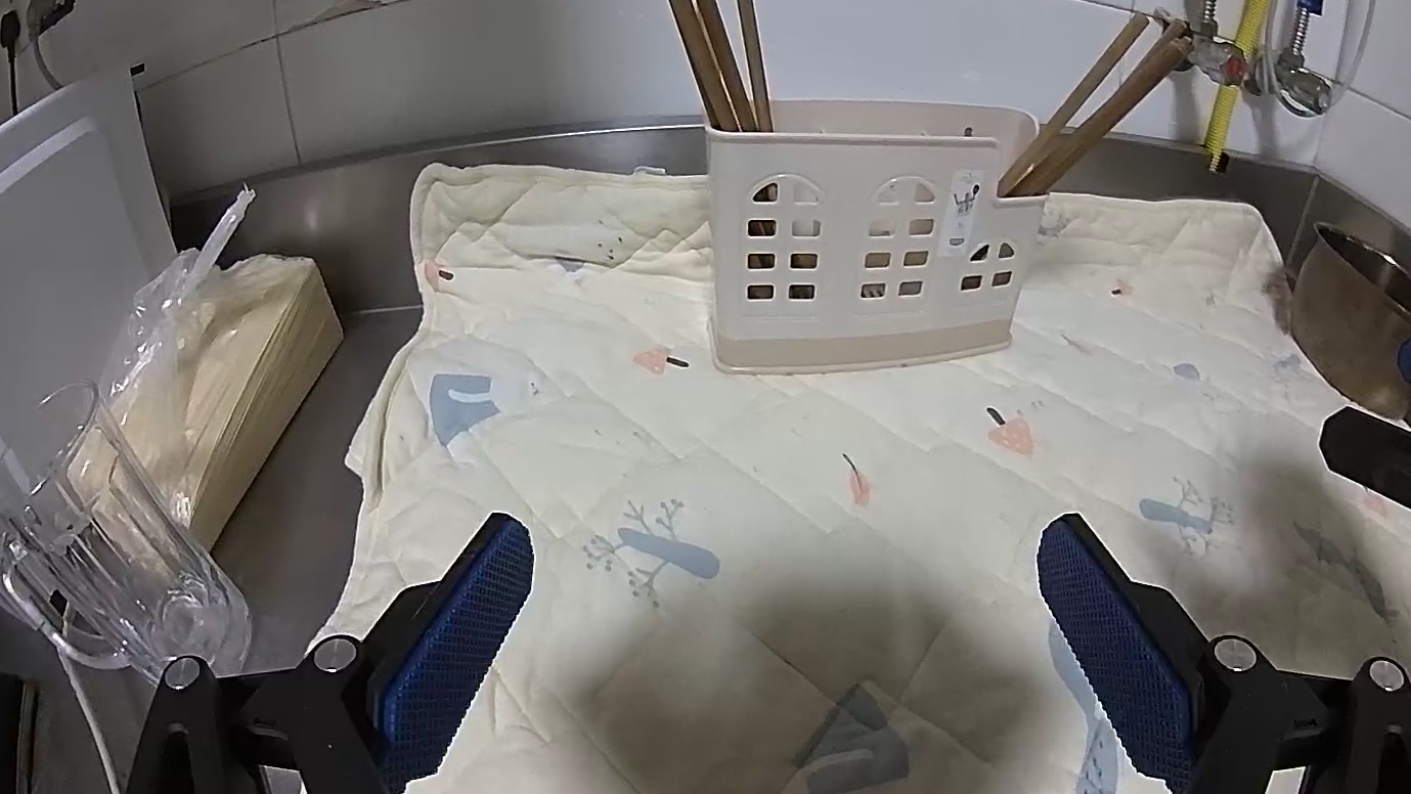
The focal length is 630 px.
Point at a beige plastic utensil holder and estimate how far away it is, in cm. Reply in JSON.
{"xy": [867, 241], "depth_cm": 32.5}
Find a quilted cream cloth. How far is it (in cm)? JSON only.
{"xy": [781, 745], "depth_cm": 19.1}
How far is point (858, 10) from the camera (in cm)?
38.8
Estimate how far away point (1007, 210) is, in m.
0.331
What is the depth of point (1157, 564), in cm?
25.1
